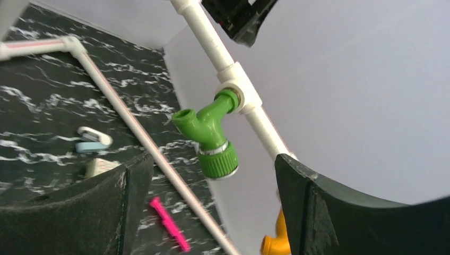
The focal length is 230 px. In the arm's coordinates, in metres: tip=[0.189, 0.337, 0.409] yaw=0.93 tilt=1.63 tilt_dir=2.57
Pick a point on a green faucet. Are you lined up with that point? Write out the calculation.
Green faucet: at (199, 126)
Spot straight below the gripper: below the image
Error right in the image: about 0.006 m
Error up in the image: about 0.048 m
Image right, in the arm's axes = (cos(yaw), sin(yaw)) = (cos(0.93), sin(0.93)) = (0.598, 0.802)
Image up, in the arm's axes = (-sin(yaw), cos(yaw)) = (-0.802, 0.598)
Move = error right * image right + error up * image up = 0.006 * (0.598, 0.802) + 0.048 * (-0.802, 0.598) = (-0.035, 0.034) m
Goal = tip + move = (0.189, 0.337) + (-0.035, 0.034) = (0.154, 0.371) m
Length of the move = sqrt((-0.035)^2 + 0.034^2) = 0.049 m
Lined up (within 0.02 m)? 0.049 >= 0.02, so no
